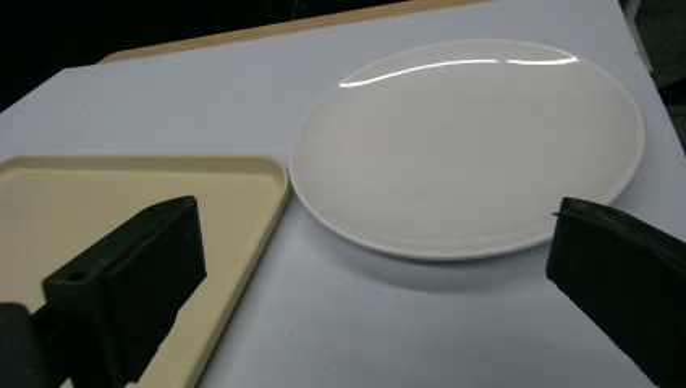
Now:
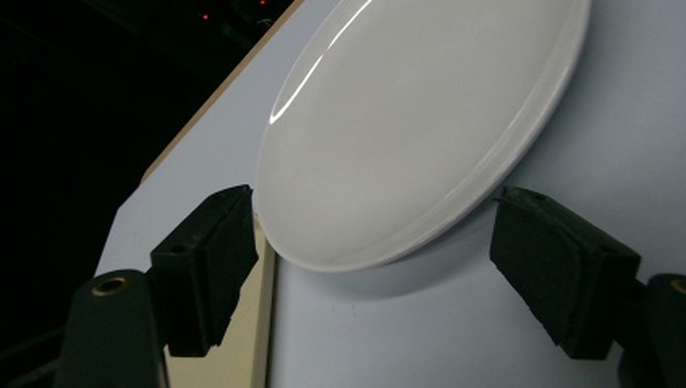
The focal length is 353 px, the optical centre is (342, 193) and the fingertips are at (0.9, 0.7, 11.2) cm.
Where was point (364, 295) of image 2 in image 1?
[372, 273]
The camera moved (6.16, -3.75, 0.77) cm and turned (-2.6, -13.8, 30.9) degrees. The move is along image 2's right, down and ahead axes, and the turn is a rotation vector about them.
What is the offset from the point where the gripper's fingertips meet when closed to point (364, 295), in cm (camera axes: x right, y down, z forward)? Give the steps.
In image 1: (372, 273)
Lens distortion: small
With the camera's turn undone = (372, 273) rotated by (2.6, 13.8, -30.9) degrees = (492, 210)
Disparity in x = 492 − 364 = 128 px
Pixels from centre = 492 − 342 = 150 px
Depth = (focal length × move right − pixels from centre × move ahead) ÷ disparity = (353 × 6.16 − 150 × 0.77) ÷ 128 = (2174.48 − 115.5) ÷ 128 = 2058.98 ÷ 128 = 16.1 cm
Right of the camera = (x − centre x) × depth ÷ focal length = (364 − 342) × 16.1 ÷ 353 = 1.0 cm
Down from the camera = (y − centre y) × depth ÷ focal length = (295 − 193) × 16.1 ÷ 353 = 4.7 cm
From the fingertips = (right, down, depth) − fingertips = (1.0, 4.7, 16.1) − (0.9, 0.7, 11.2) = (0.1, 4.0, 4.9) cm
Between the fingers? no
